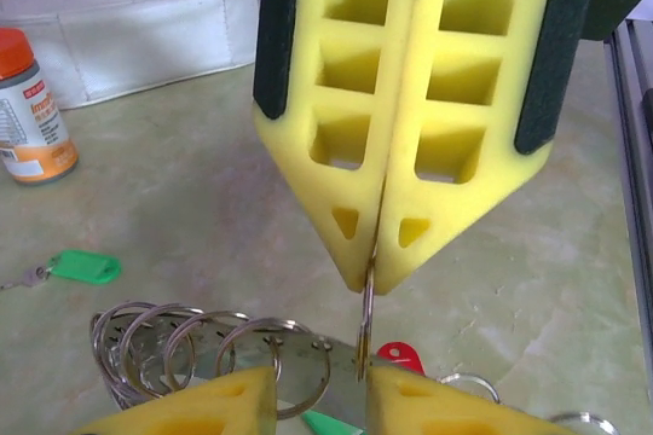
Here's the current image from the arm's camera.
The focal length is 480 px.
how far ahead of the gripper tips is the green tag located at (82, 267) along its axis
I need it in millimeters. The green tag located at (82, 267): 176 mm.
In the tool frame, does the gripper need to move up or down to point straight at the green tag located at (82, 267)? It's down.
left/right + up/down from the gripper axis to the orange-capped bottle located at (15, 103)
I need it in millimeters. Go 218 mm left and 23 mm down.
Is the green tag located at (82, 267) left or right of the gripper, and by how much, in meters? Close to 0.154 m left.
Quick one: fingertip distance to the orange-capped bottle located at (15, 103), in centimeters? Close to 33.6 cm.
